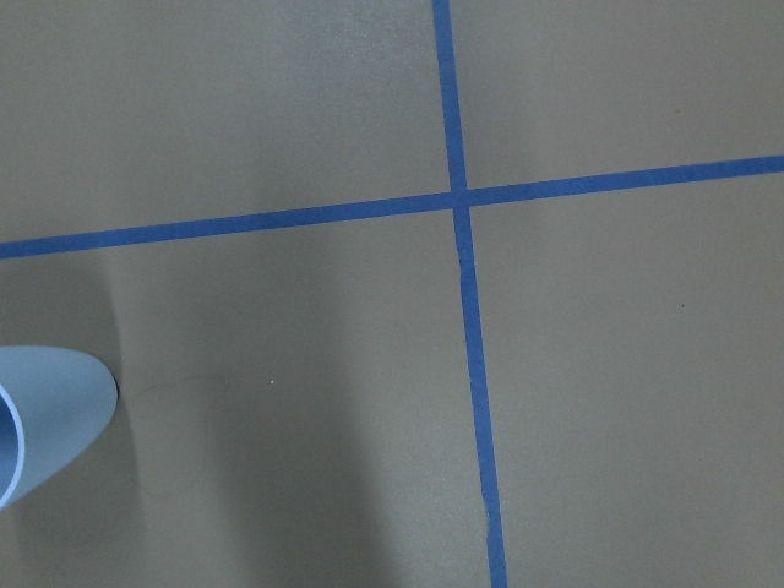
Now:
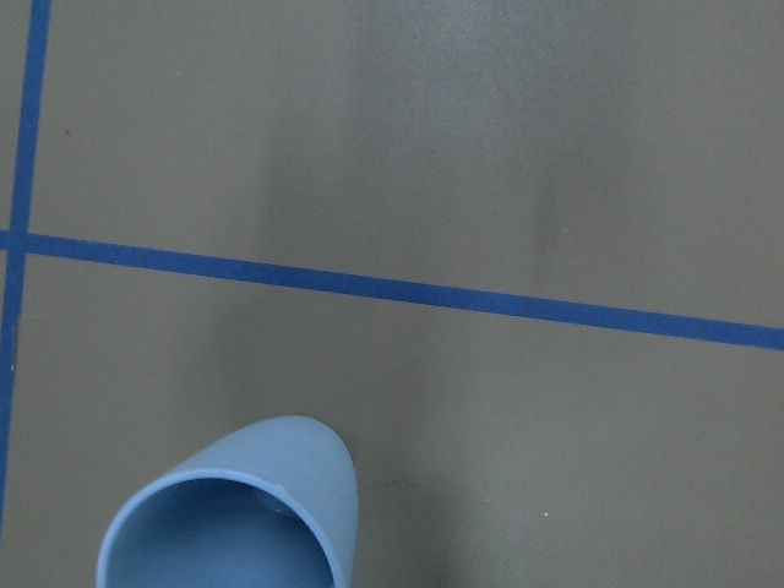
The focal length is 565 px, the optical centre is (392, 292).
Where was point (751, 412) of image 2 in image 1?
[406, 265]
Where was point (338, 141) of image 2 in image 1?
[49, 135]
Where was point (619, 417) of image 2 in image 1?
[311, 293]
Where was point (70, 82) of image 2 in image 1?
out of view
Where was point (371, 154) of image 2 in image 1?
[76, 139]
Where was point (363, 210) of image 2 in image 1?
[80, 182]
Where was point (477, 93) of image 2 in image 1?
[143, 75]
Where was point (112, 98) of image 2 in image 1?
out of view
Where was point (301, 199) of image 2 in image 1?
[32, 185]
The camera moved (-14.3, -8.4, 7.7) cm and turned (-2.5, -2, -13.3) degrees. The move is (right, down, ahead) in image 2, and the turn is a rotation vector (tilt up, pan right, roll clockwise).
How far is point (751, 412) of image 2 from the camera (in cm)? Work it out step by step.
Same point in image 1: (406, 265)
Lens distortion: small
Corrected for the turn = (406, 265) rotated by (2.5, 2, 13.3) degrees = (434, 247)
Shift in x = 434 - 751 = -317 px
Pixels from centre = 434 - 392 = 42 px
Depth = (focal length * move right - pixels from centre * move ahead) / shift = (565 * (-14.3) - 42 * 7.7) / (-317) = (-8079.5 - 323.4) / (-317) = -8402.9 / (-317) = 26.5 cm
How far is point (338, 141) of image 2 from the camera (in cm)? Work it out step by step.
Same point in image 1: (49, 135)
Lens distortion: small
Corrected for the turn = (49, 135) rotated by (2.5, 2, 13.3) degrees = (118, 39)
Shift in x = 118 - 338 = -220 px
Pixels from centre = 118 - 392 = -274 px
Depth = (focal length * move right - pixels from centre * move ahead) / shift = (565 * (-14.3) - (-274) * 7.7) / (-220) = (-8079.5 - (-2109.8)) / (-220) = -5969.7 / (-220) = 27.1 cm
